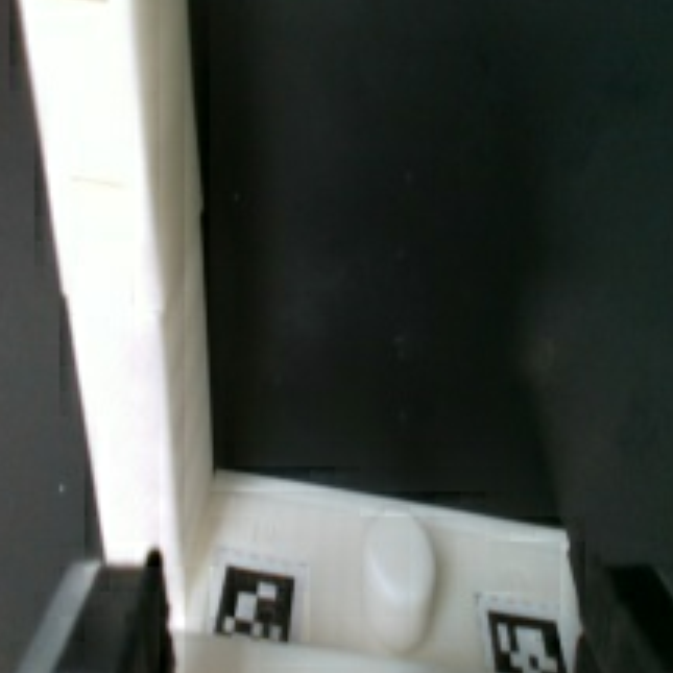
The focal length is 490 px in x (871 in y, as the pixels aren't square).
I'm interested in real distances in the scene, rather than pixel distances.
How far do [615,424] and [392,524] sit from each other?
69 mm

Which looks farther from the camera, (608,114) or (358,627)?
(358,627)

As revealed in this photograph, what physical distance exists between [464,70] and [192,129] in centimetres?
6.6

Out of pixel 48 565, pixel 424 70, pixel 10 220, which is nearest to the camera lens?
pixel 424 70

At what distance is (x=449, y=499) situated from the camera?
158 mm

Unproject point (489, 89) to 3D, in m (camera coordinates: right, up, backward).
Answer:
(0.036, 0.033, -0.117)

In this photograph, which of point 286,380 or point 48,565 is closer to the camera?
point 286,380

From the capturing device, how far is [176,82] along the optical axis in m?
0.111

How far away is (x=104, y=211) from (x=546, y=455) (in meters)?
0.126

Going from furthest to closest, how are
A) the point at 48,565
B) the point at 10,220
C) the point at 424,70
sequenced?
the point at 48,565 > the point at 10,220 > the point at 424,70

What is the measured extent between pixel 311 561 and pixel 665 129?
0.112m

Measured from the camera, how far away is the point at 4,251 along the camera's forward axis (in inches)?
5.51

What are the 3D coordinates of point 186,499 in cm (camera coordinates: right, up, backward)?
(-4.1, -2.5, -13.5)

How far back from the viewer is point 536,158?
0.121 m

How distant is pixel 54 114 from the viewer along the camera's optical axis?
0.313 ft

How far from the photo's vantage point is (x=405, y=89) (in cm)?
11.8

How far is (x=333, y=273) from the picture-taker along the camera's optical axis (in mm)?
135

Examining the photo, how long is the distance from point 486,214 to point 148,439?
0.295 ft

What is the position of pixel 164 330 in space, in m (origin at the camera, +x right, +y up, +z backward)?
(-0.039, 0.001, -0.111)

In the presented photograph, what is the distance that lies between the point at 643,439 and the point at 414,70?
0.094 m

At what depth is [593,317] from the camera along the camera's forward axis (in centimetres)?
13.4

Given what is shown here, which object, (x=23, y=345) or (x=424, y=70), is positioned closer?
(x=424, y=70)

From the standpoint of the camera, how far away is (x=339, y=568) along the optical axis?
0.147m
